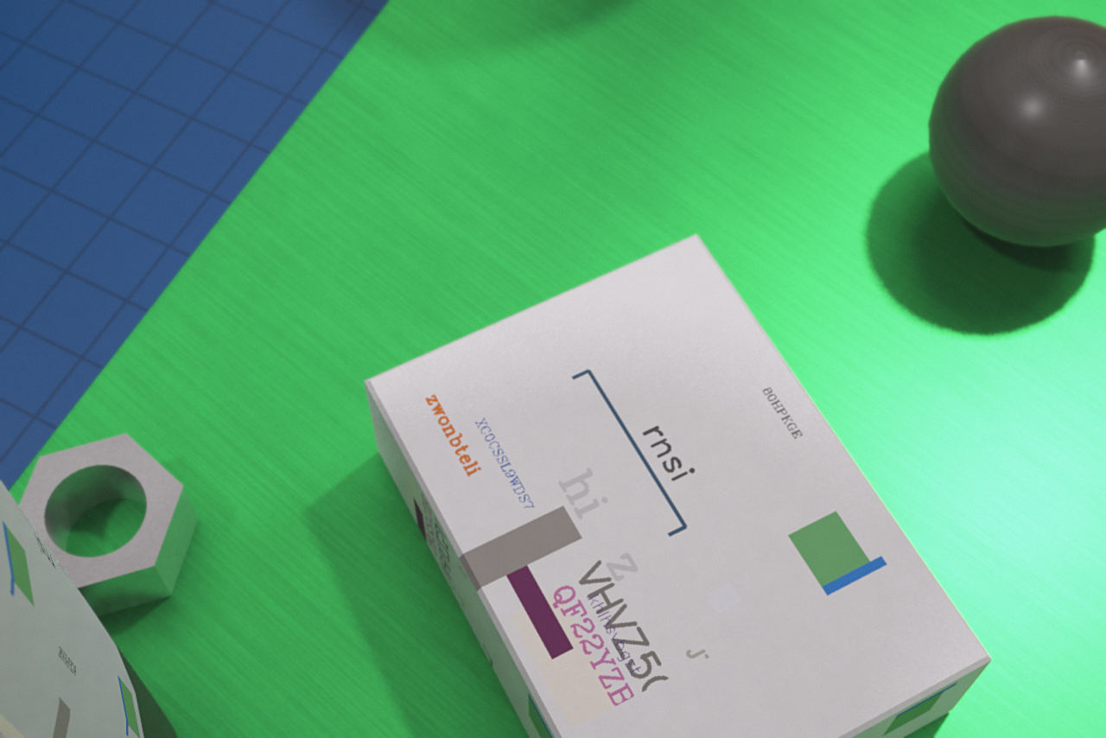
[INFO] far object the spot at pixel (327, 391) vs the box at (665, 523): The spot at pixel (327, 391).
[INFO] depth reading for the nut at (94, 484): 263 millimetres.
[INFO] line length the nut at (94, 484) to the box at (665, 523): 100 millimetres.
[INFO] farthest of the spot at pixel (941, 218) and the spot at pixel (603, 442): The spot at pixel (941, 218).
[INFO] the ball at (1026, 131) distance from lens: 267 millimetres.
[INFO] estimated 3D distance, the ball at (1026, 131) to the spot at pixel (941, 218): 38 millimetres.
